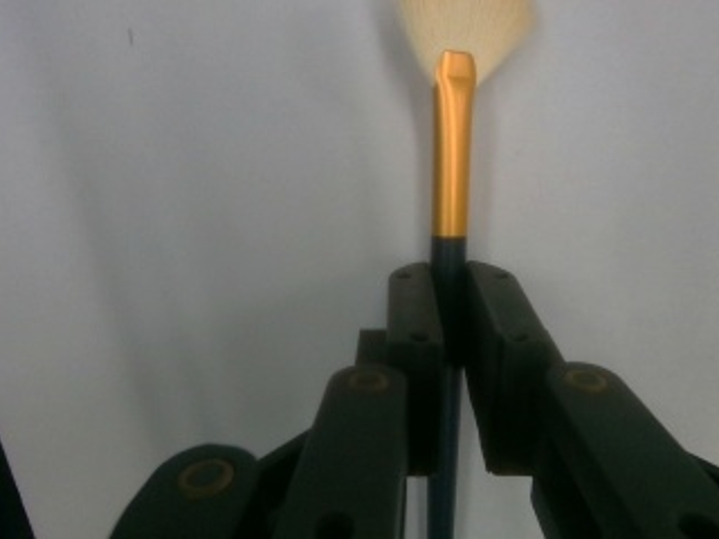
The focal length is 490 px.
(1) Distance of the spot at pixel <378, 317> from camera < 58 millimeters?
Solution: No.
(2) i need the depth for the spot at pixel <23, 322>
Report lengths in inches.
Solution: The spot at pixel <23, 322> has a depth from the camera of 5.0 inches.
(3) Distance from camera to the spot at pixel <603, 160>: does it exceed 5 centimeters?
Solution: Yes.
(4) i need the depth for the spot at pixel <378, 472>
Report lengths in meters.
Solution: Measured from the camera, the spot at pixel <378, 472> is 0.051 meters away.
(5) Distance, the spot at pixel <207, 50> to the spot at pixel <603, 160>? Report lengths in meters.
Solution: Measured point to point, the spot at pixel <207, 50> and the spot at pixel <603, 160> are 0.093 meters apart.
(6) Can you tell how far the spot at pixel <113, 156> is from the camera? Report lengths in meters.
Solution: The spot at pixel <113, 156> has a depth from the camera of 0.118 meters.
